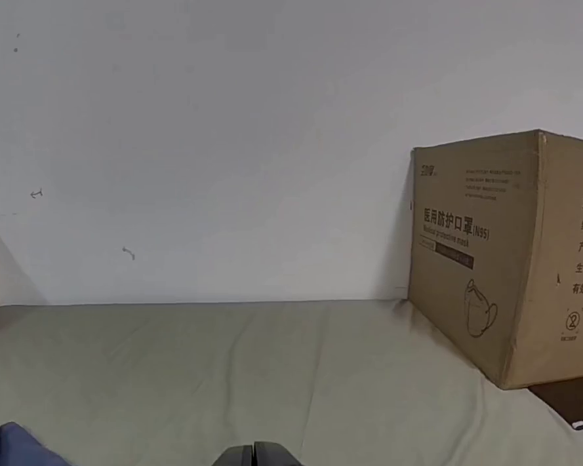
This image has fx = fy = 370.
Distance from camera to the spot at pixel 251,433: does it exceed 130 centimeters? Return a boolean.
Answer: False
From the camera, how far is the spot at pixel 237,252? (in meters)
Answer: 1.153 meters
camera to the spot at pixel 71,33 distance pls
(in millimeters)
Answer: 1006 millimeters
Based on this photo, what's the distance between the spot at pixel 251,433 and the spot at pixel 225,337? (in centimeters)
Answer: 37.8 centimeters
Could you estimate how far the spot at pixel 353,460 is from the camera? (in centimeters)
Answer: 44.7 centimeters
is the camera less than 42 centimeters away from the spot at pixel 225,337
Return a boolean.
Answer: False
